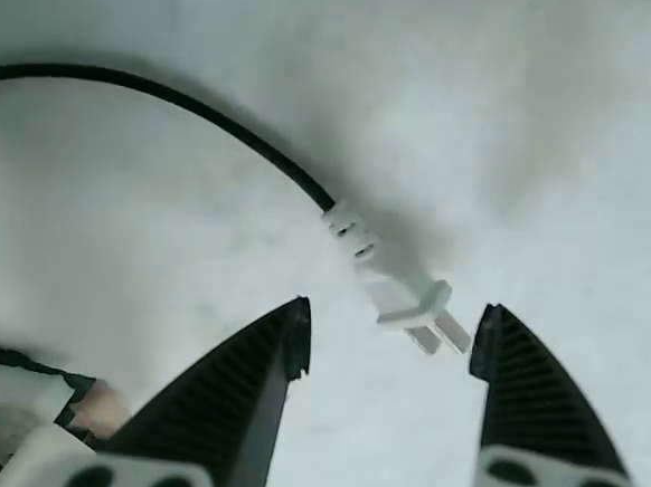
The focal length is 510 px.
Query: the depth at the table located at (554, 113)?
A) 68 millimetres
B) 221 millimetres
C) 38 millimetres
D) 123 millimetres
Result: D
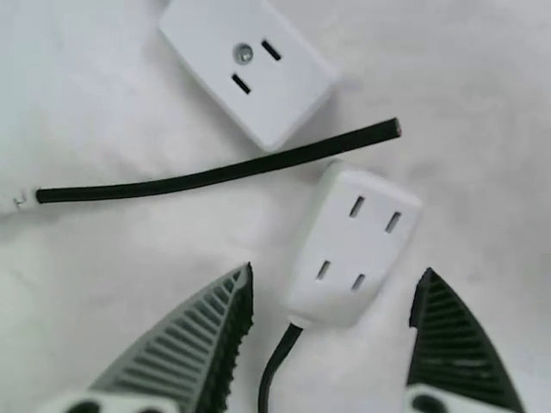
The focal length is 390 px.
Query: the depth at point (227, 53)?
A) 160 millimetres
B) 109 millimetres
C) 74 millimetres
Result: B
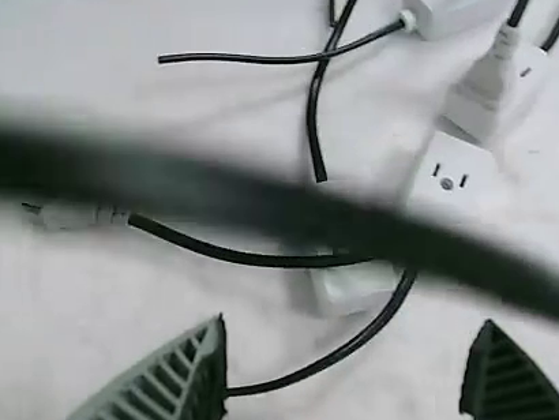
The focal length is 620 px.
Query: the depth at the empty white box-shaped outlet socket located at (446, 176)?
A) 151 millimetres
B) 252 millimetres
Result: B
